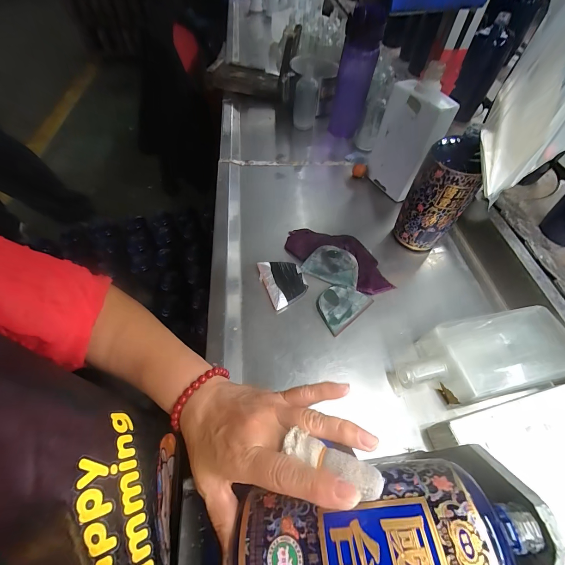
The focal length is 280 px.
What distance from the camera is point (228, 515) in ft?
0.661

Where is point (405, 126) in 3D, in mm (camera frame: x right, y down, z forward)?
(209, -264, 482)

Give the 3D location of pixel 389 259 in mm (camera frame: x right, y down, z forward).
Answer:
(180, -38, 476)

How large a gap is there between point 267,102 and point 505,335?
744 millimetres

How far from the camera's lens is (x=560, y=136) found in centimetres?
34.9

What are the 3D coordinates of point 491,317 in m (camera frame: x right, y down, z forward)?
(0.269, 0.045, 0.367)

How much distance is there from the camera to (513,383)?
326 mm

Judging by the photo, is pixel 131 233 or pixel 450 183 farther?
pixel 131 233

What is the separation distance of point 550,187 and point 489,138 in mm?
393

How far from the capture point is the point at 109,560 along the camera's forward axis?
174 mm

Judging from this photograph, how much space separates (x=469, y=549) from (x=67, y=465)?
0.801 ft

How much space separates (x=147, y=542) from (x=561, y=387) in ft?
1.417

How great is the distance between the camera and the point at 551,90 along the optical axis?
11.13 inches

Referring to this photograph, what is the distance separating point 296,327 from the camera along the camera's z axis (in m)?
0.389

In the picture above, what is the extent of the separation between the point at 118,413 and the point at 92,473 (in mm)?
49

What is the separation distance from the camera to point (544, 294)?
0.399 meters

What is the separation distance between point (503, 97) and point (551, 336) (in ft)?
0.935

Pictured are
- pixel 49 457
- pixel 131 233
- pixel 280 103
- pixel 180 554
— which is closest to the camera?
pixel 49 457

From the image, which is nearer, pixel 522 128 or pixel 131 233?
pixel 522 128

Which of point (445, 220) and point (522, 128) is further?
point (445, 220)

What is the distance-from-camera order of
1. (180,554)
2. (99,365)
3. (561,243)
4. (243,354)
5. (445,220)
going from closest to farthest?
(180,554), (99,365), (243,354), (445,220), (561,243)

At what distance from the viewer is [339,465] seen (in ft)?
0.608

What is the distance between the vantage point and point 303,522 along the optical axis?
0.182 meters
